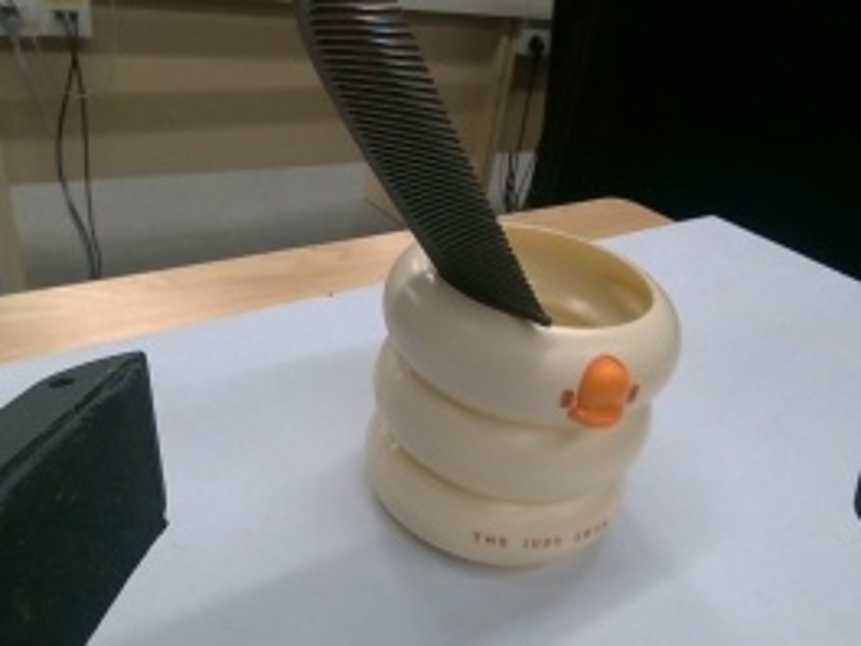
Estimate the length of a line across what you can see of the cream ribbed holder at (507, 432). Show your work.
Real size ~ 12.6 cm
Opposite edges: (503, 561), (542, 231)
Size in pixels = sqrt((542 - 503)**2 + (561 - 231)**2) = 332 px
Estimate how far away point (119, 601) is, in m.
0.23
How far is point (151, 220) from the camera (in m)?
2.08
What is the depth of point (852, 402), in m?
0.40
